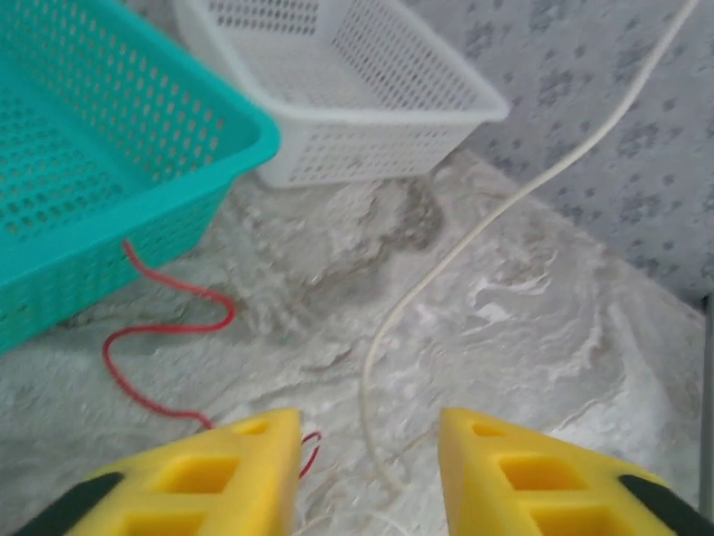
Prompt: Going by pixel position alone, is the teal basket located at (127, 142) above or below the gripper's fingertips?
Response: The teal basket located at (127, 142) appears above the gripper's fingertips in the picture.

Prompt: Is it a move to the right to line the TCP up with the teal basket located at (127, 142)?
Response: no

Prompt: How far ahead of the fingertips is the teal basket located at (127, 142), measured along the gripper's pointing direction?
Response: Close to 10.5 in.

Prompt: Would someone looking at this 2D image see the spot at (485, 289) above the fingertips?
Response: Yes.

